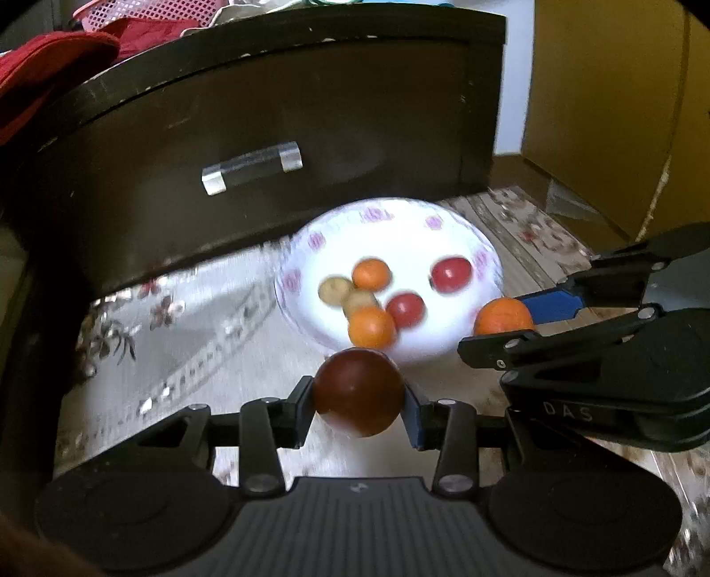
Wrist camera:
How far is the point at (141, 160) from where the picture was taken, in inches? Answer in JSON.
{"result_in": 8.8}
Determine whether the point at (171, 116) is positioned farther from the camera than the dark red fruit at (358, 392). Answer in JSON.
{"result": true}
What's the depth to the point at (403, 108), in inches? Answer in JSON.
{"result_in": 10.6}
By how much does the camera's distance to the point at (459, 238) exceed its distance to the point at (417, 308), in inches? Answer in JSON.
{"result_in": 1.9}
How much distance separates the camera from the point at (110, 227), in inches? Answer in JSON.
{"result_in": 9.9}
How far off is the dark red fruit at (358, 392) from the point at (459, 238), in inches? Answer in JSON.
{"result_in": 8.0}
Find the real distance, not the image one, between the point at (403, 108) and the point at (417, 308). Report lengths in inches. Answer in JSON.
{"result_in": 7.6}
